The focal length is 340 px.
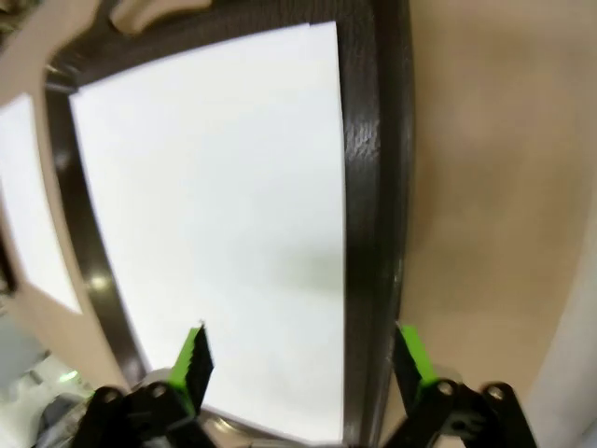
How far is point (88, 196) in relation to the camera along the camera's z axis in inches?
10.23

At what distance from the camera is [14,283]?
0.522 metres

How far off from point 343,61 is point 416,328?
149 millimetres

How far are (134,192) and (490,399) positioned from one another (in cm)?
25.3

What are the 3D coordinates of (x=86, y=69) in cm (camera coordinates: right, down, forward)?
(-17.3, -13.3, 20.8)

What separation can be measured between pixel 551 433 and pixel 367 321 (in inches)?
7.18

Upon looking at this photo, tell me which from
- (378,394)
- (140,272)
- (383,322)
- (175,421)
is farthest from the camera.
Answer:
(140,272)

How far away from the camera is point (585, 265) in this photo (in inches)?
5.12

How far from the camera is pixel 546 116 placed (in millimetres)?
116

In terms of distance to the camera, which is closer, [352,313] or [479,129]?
[479,129]

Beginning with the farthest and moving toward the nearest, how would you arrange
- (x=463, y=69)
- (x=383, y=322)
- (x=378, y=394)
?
(x=378, y=394) > (x=383, y=322) > (x=463, y=69)

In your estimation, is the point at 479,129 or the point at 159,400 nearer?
the point at 159,400

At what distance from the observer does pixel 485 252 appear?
0.151 meters

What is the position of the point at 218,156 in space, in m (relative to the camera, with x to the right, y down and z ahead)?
(-0.048, -0.046, 0.190)

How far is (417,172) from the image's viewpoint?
0.497 feet

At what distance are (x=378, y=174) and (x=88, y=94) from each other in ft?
0.774

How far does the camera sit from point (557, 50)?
10.2 cm

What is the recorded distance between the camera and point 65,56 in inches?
7.54

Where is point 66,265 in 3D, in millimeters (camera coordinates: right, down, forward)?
(-297, 39, 352)

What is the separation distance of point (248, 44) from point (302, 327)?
0.172 meters

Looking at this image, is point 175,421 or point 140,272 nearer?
point 175,421

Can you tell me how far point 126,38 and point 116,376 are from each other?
445 millimetres

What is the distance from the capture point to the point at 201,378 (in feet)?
0.387
